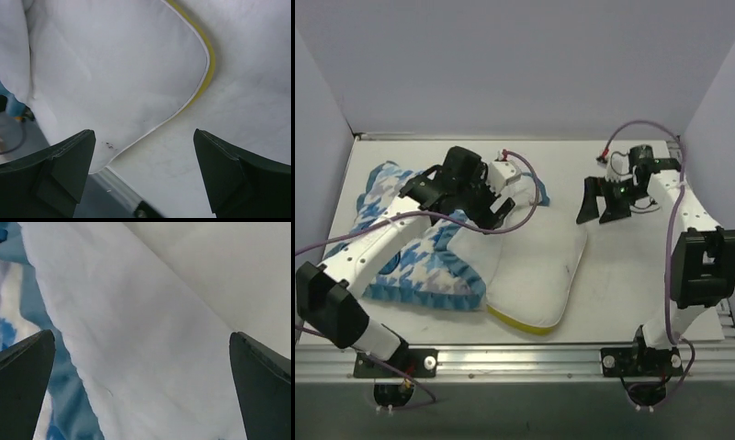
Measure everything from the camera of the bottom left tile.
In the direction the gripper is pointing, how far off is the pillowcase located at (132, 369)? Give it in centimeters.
3.6 cm
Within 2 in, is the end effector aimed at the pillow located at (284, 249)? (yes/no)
no
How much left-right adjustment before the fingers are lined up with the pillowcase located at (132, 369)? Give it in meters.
left by 0.013 m
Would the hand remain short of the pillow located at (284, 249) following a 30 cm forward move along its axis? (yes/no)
no
